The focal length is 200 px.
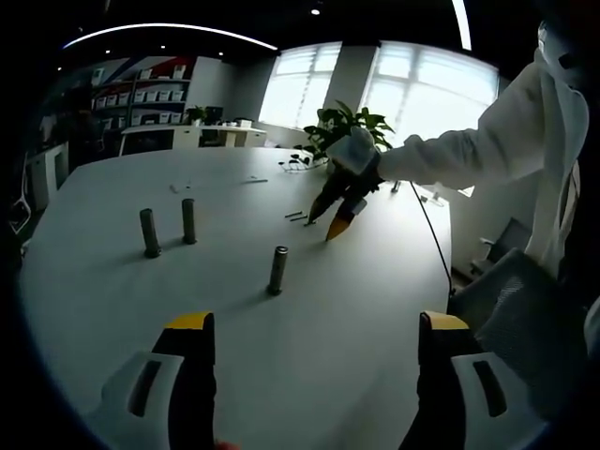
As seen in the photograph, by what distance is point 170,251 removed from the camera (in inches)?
8.99

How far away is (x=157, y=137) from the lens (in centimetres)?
320.6

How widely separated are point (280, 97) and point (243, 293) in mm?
4335

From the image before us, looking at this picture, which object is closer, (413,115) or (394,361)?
(394,361)

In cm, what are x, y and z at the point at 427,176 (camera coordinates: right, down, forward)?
(19.9, -9.2, 29.8)

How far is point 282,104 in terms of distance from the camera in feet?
11.34

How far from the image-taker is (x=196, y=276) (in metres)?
0.21

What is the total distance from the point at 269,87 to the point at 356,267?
4.74 meters

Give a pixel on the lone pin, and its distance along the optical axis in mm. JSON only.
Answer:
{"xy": [277, 271], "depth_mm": 212}

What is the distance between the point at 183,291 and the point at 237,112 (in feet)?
18.65

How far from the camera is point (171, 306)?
0.16m

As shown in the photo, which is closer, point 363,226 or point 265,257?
point 265,257

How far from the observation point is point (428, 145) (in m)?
0.28

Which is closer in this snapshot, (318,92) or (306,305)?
(306,305)

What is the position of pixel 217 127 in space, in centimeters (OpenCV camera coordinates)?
(-160.3, -171.2, 276.2)

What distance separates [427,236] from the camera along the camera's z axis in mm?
549

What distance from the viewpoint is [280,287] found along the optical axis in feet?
0.79

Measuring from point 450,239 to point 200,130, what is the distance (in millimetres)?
3146
